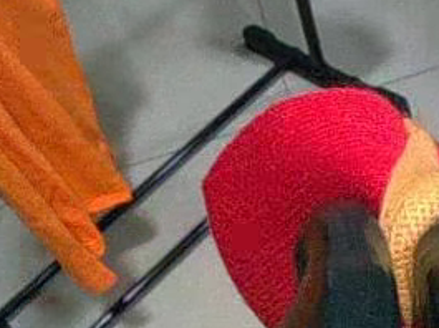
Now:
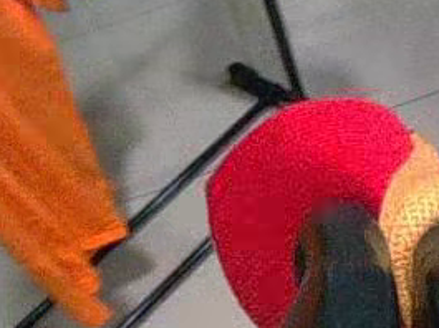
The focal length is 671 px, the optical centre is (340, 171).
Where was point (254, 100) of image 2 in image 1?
[269, 64]
